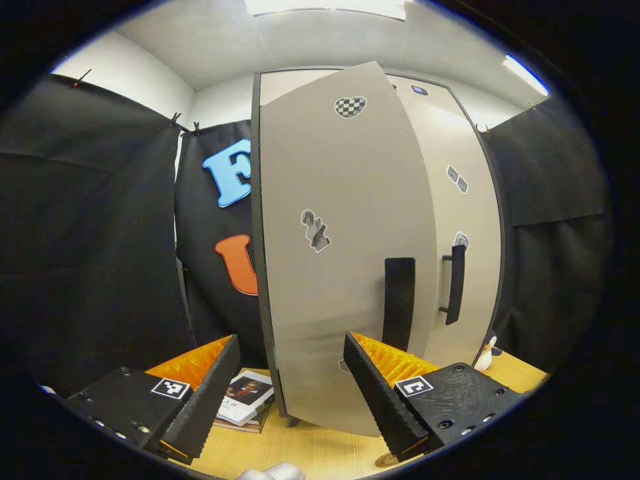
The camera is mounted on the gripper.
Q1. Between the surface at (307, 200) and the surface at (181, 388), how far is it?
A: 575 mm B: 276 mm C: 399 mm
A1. B

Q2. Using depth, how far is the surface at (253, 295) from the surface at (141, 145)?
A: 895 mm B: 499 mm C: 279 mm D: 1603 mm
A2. A

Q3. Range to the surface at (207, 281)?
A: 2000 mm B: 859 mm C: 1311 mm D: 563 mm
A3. B

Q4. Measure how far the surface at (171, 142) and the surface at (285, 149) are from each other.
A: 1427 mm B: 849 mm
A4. B

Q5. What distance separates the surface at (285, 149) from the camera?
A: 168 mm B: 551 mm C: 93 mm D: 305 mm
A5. D

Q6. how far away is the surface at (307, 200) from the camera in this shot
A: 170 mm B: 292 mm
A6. B

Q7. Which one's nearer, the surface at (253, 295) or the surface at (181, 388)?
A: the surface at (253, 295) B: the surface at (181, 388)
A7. B

